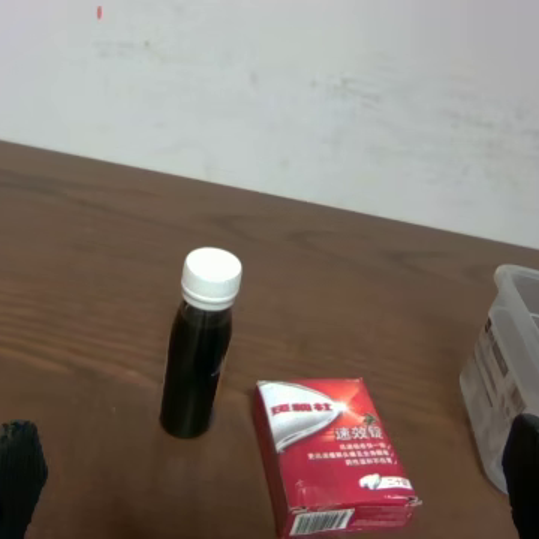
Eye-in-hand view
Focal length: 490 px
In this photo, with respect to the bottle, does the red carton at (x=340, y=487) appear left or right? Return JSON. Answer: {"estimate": "right"}
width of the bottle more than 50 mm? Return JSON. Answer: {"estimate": false}
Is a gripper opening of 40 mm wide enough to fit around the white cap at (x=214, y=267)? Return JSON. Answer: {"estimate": true}
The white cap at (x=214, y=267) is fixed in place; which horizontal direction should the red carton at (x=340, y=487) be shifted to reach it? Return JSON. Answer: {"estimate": "left"}
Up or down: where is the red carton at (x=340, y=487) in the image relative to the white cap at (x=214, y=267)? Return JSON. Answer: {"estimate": "down"}
